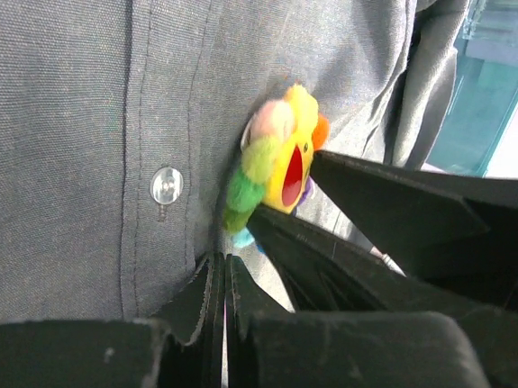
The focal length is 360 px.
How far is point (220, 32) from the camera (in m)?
0.10
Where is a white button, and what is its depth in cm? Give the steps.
Location: (168, 180)
Opposite edges: (166, 167), (166, 203)
Apparent span = 203 - 167 = 36 px
Real span ≈ 1.1 cm
Depth = focal length · real span / apparent span = 360 · 1.1 / 36 = 11.0 cm
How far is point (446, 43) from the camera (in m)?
0.23
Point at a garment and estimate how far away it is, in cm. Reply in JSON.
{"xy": [72, 98], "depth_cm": 7.5}
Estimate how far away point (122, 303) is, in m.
0.11
